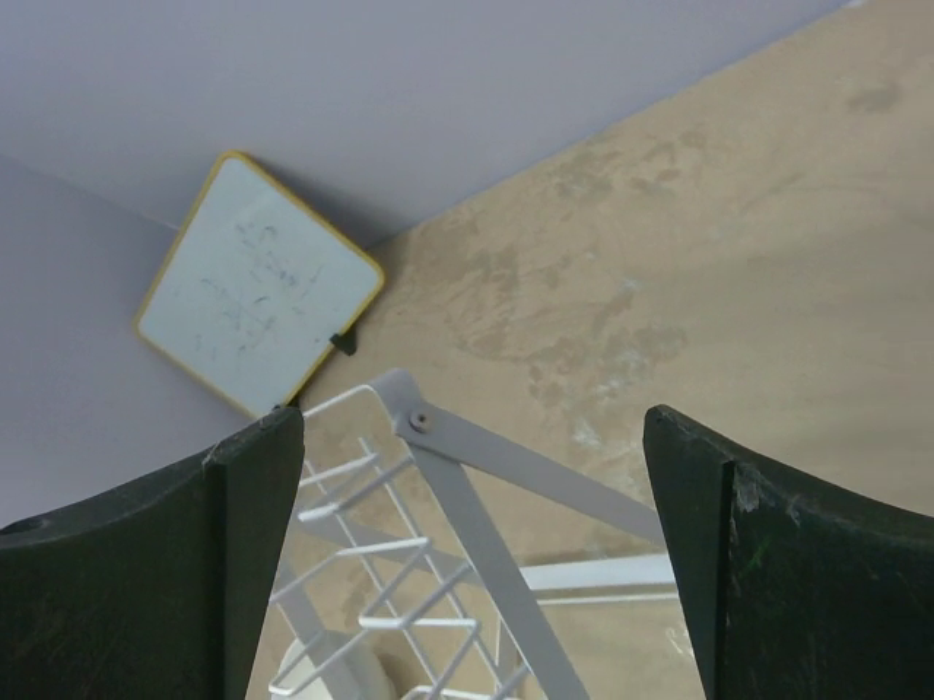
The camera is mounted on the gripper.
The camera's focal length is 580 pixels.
the depth move for the dish rack at (442,441) to reach the wood-framed whiteboard at (257,283), relative to the camera, is farther
direction to move the dish rack at (442,441) to reach the wood-framed whiteboard at (257,283), left or right: left
The way the dish rack at (442,441) must go, vertically in the frame, to land at the wood-framed whiteboard at (257,283) is up.
